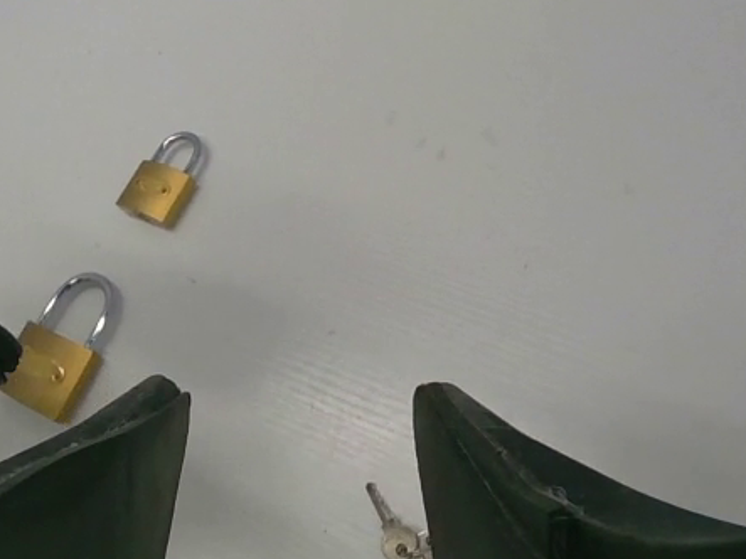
Question: Determine the axial distance between the fingertips and the brass padlock located at (157, 194). (Unit: m)
Answer: Approximately 0.277 meters.

Question: how far sideways is the brass padlock located at (157, 194) from the tool tip
(Unit: m)
Answer: Left by 0.105 meters.

